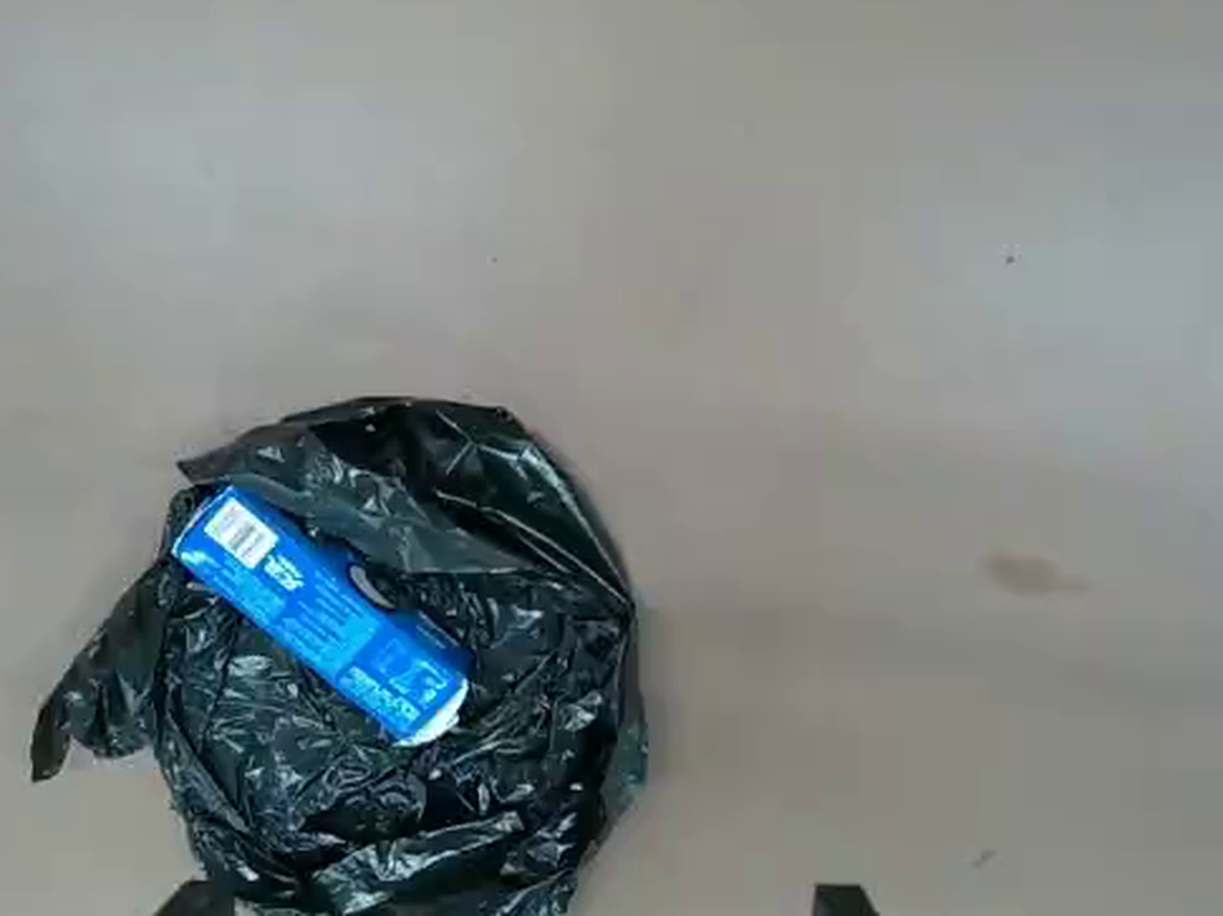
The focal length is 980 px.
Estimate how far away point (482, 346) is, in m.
0.57
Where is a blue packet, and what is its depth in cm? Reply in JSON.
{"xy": [306, 594], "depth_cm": 55.5}
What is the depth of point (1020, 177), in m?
0.55
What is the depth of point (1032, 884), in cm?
67.9
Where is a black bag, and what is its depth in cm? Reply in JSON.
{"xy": [422, 859], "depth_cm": 63.6}
